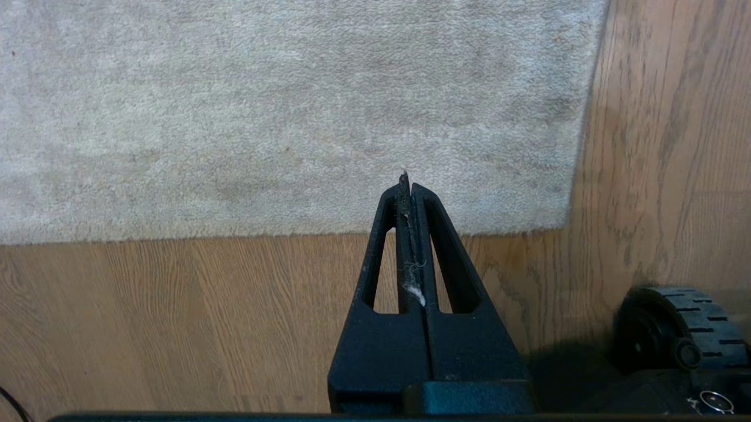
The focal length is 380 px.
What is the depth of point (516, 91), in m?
0.41
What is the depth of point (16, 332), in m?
0.60
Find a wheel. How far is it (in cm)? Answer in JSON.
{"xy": [671, 318], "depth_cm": 43.7}
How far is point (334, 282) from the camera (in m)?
0.53
